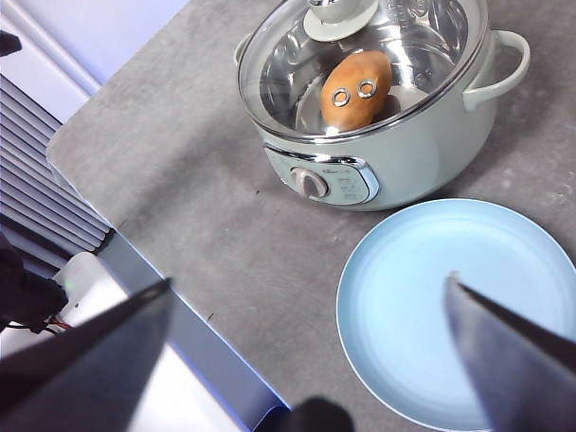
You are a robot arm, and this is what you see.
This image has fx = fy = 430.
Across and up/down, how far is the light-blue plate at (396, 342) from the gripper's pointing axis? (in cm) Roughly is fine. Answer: 8 cm right, 18 cm down.
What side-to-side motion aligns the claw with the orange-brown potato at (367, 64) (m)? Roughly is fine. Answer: 0.06 m right.
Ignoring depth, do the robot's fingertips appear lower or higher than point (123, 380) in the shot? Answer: Higher.
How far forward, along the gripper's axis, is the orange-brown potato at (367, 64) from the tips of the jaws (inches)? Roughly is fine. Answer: ~13 in.
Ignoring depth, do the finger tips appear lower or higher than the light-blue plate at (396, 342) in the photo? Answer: Higher.
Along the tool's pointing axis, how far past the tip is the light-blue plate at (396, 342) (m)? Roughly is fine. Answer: ~0.20 m.
